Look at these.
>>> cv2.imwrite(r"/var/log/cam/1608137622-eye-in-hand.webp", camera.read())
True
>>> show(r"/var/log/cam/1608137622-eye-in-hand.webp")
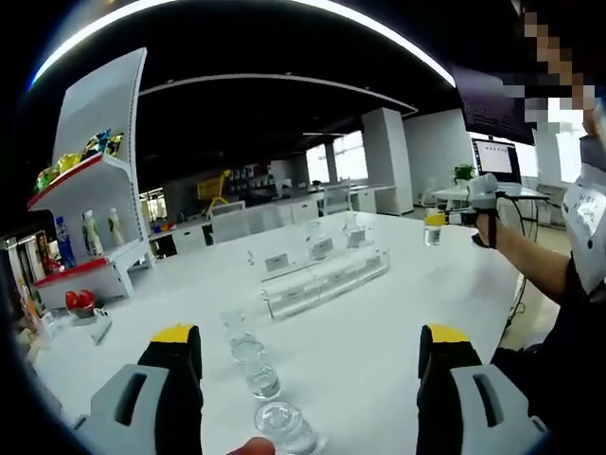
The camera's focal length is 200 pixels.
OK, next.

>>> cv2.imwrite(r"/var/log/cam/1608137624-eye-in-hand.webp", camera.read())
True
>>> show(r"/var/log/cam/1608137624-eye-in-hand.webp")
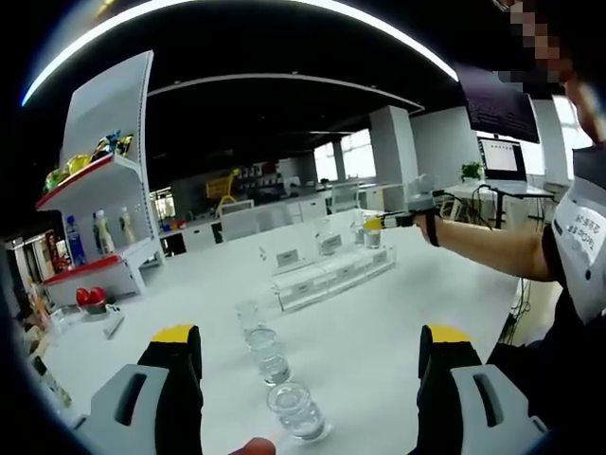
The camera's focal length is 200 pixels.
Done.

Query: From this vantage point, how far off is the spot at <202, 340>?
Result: 32.0 cm
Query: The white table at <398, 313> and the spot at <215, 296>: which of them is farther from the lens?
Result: The spot at <215, 296>
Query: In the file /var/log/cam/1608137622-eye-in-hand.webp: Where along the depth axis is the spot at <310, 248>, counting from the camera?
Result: 46.9 cm
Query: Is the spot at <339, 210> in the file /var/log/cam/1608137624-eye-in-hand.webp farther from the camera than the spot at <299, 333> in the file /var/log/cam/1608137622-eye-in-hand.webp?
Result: Yes
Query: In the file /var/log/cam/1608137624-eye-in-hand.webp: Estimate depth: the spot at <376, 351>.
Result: 25.8 cm
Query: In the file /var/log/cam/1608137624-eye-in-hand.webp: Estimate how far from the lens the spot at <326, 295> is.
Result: 44.3 cm
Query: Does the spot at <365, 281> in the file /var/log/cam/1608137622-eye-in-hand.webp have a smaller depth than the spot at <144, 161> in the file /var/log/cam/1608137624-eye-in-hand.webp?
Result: Yes
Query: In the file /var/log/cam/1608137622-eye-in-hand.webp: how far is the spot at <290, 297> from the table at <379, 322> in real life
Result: 18.4 cm
